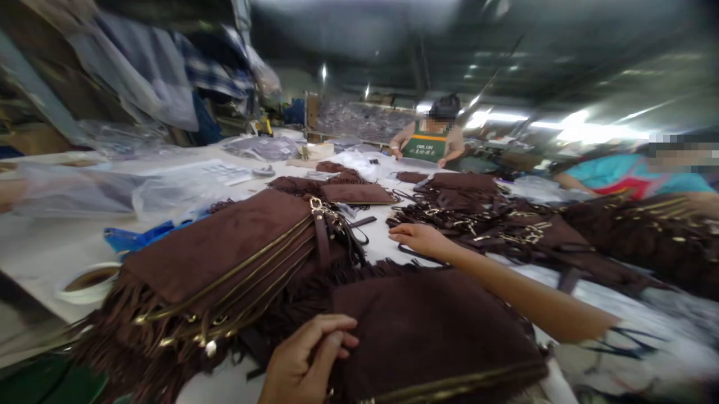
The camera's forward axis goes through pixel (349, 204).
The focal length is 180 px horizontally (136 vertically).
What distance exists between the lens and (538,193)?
3.983 ft

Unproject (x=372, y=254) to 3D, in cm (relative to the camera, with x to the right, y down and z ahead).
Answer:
(6.2, 18.0, 47.4)

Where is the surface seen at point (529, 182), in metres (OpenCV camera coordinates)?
(1.368, -0.224, 1.330)

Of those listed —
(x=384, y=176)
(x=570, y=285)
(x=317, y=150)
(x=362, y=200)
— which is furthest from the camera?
(x=317, y=150)

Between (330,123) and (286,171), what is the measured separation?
5.832 ft

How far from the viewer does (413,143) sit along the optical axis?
1480mm

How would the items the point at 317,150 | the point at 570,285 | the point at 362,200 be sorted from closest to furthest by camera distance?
the point at 570,285, the point at 362,200, the point at 317,150

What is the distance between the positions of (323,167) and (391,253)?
0.705m

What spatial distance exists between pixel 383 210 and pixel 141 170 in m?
1.064

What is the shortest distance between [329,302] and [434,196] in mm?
741

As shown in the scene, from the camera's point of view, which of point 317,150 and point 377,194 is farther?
point 317,150

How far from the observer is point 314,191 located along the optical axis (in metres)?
0.711

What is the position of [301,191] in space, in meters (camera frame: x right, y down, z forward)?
(-0.196, -0.071, 0.716)

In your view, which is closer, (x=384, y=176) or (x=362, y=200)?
(x=362, y=200)

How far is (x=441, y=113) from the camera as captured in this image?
1.235 m

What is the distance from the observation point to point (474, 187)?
900 millimetres

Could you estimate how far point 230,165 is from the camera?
3.069ft

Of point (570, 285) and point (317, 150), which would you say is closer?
point (570, 285)

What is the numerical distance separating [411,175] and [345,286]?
3.345ft

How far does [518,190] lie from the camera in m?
1.273

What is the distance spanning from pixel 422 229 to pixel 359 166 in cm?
73.1

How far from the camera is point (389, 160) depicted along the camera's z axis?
1172 millimetres

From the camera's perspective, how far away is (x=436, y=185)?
0.909 m
